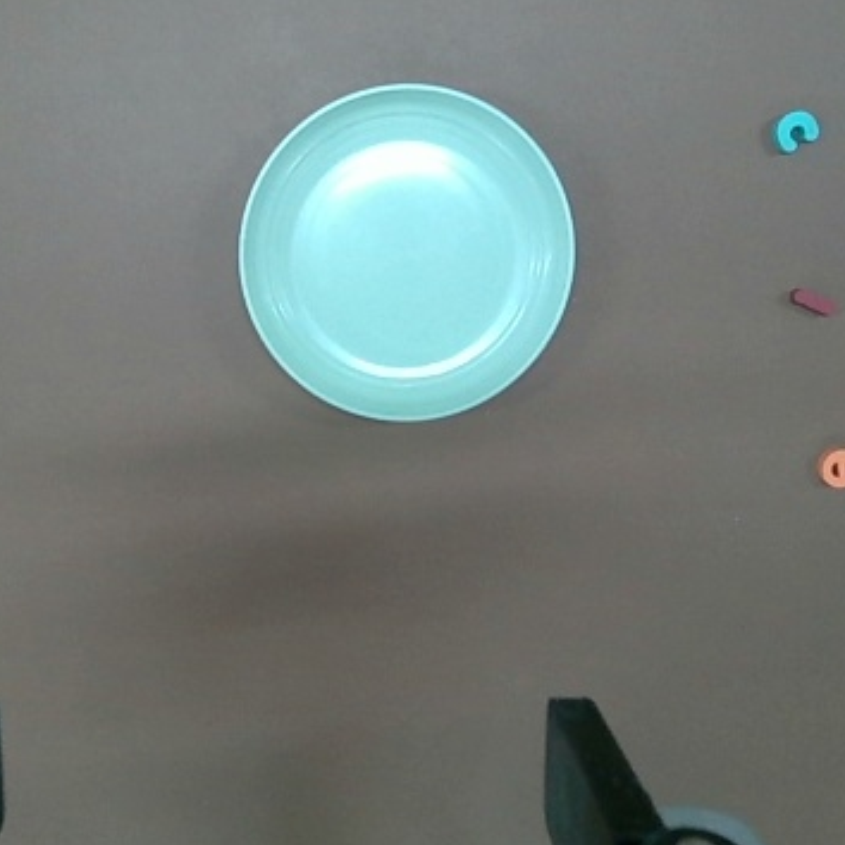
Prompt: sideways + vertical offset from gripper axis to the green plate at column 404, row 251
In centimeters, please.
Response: In the gripper's frame, pointing the fingers straight at the green plate at column 404, row 251 calls for a shift of 5.2 centimeters to the right and 9.8 centimeters up.

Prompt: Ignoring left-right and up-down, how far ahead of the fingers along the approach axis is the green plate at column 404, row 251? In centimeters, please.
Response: 41.0 centimeters or so.

